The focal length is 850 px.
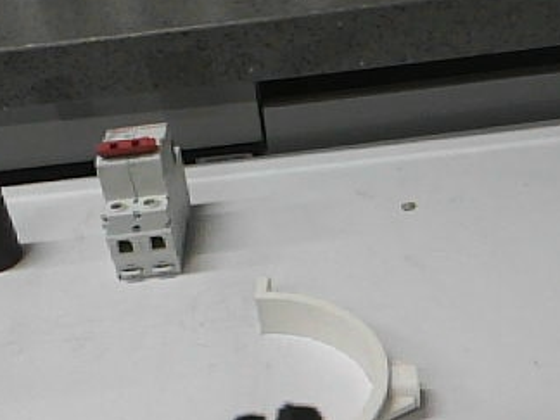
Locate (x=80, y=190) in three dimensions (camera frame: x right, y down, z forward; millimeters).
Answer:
(-133, -13, 568)

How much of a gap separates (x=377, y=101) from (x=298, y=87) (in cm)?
5.6

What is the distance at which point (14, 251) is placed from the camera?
491mm

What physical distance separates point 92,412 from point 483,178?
27.1 centimetres

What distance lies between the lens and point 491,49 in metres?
0.53

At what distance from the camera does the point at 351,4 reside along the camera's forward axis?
0.53 meters

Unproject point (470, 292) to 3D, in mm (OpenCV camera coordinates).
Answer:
(93, 41, 415)

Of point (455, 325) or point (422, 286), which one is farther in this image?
point (422, 286)

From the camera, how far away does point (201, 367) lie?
1.282ft

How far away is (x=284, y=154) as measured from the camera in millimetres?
578

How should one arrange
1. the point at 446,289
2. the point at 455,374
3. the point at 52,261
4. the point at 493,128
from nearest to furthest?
1. the point at 455,374
2. the point at 446,289
3. the point at 52,261
4. the point at 493,128

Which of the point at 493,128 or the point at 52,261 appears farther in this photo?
the point at 493,128

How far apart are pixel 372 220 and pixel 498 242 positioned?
7.4 centimetres

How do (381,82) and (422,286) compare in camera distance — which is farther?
(381,82)

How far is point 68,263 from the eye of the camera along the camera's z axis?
1.599ft

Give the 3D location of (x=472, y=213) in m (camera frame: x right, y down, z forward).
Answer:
(0.108, 0.002, 0.480)

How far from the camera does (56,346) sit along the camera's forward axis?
1.376 feet

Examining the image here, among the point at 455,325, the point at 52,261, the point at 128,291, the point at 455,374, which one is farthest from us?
the point at 52,261

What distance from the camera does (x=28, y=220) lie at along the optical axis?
1.771 ft

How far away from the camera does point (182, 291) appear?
1.472ft

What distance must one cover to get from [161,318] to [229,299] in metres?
0.04

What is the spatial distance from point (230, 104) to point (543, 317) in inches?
10.35

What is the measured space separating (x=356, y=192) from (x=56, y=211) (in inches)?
7.56
